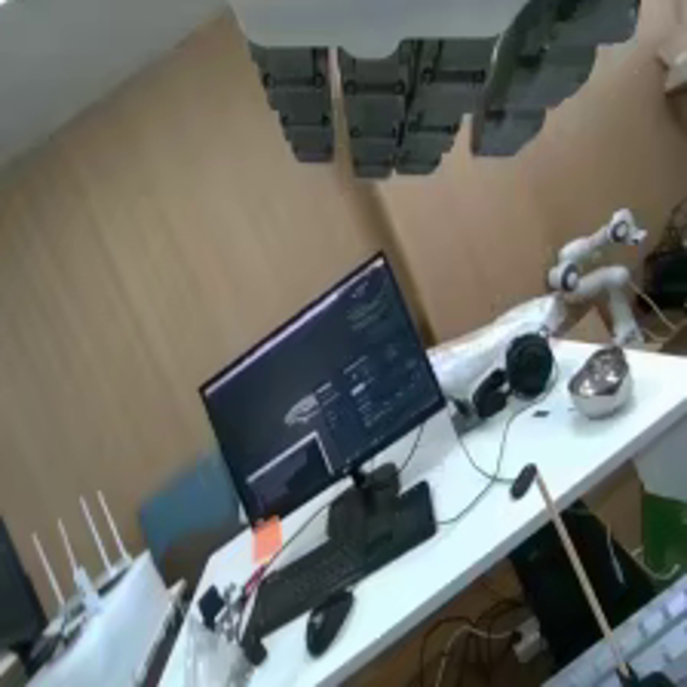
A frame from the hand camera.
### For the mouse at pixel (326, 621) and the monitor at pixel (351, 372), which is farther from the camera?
the monitor

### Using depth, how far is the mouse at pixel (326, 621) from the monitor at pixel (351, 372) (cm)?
~44.3 cm

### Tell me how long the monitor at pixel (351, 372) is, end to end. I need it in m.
~0.539 m

